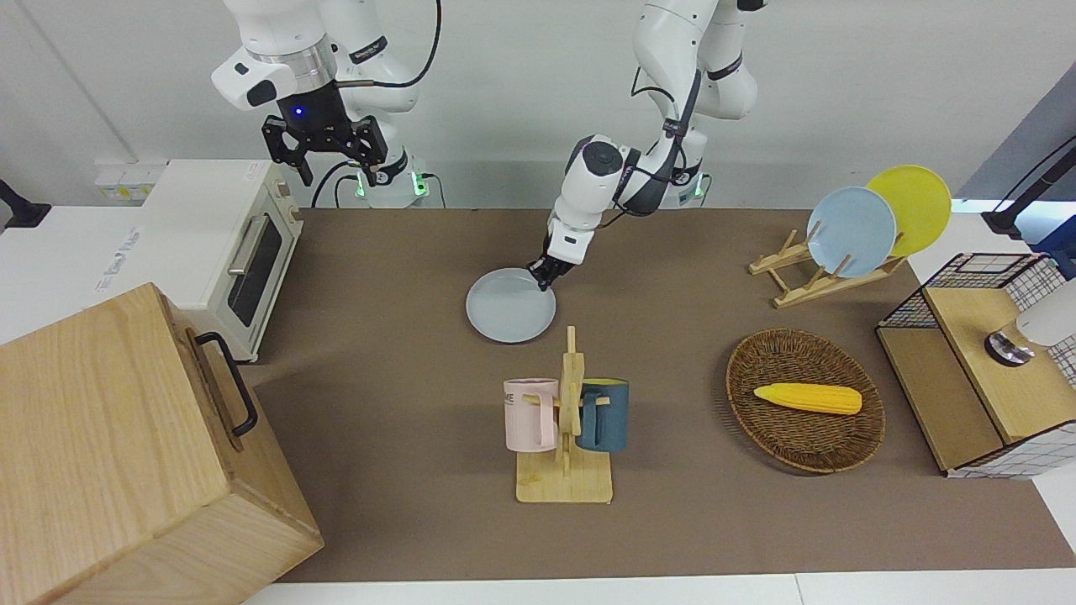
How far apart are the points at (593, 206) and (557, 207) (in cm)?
7.6
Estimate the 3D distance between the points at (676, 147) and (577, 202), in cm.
20.3
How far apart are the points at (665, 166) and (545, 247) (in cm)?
26.1
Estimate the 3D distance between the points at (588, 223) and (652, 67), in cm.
27.5
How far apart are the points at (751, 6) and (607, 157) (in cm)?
36.7
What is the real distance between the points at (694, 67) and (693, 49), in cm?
2.9
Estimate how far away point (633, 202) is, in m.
0.92
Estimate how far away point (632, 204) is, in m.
0.93
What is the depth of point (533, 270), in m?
1.01
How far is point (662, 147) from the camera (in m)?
0.90
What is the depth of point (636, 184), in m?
0.90
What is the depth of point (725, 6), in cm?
97.1
